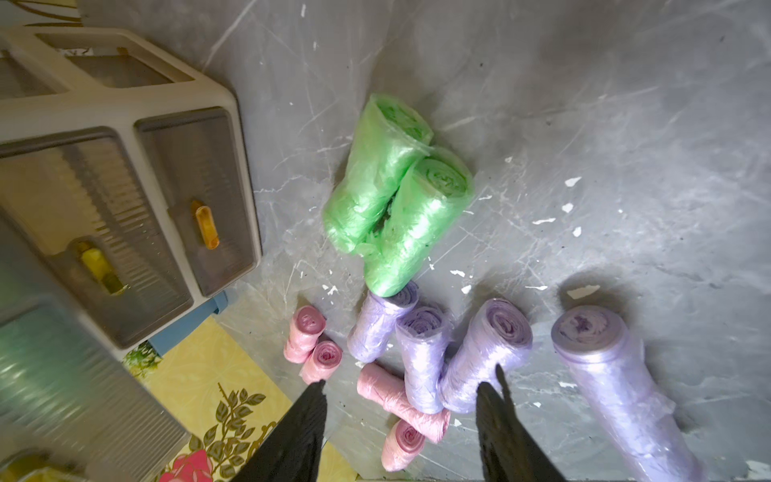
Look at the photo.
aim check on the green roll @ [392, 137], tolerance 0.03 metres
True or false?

false

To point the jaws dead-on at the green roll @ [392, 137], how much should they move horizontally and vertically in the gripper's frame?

0.002 metres left and 0.071 metres up.

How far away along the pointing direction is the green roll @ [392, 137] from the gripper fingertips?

About 0.079 metres.

